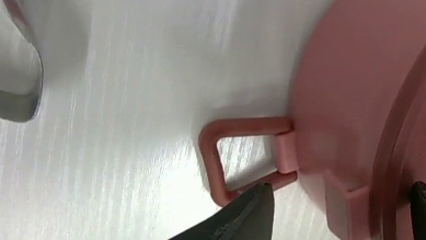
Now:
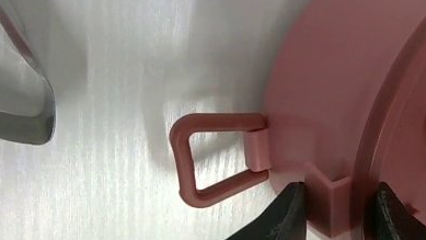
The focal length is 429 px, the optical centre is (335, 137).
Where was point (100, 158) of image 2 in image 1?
[89, 151]
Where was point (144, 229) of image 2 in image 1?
[128, 237]
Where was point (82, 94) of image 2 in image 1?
[79, 78]
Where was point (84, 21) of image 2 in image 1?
out of view
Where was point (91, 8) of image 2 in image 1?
out of view
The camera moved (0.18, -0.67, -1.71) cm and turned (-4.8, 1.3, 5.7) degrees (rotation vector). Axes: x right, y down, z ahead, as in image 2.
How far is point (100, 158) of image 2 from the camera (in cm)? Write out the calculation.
In image 1: (89, 151)
Lens distortion: small
With the camera's turn undone = (89, 151) rotated by (4.8, -1.3, -5.7) degrees = (77, 140)
Parallax in x = 77 - 100 = -23 px
Pixels from centre = 77 - 335 = -258 px
Depth = (focal length * move right - pixels from centre * move ahead) / parallax = (429 * 0.18 - (-258) * (-1.71)) / (-23) = (77.22 - 441.18) / (-23) = -363.96 / (-23) = 15.8 cm
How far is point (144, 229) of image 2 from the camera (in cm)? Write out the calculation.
In image 1: (128, 237)
Lens distortion: small
With the camera's turn undone = (128, 237) rotated by (4.8, -1.3, -5.7) degrees = (129, 221)
Parallax in x = 129 - 144 = -15 px
Pixels from centre = 129 - 335 = -206 px
Depth = (focal length * move right - pixels from centre * move ahead) / parallax = (429 * 0.18 - (-206) * (-1.71)) / (-15) = (77.22 - 352.26) / (-15) = -275.04 / (-15) = 18.3 cm
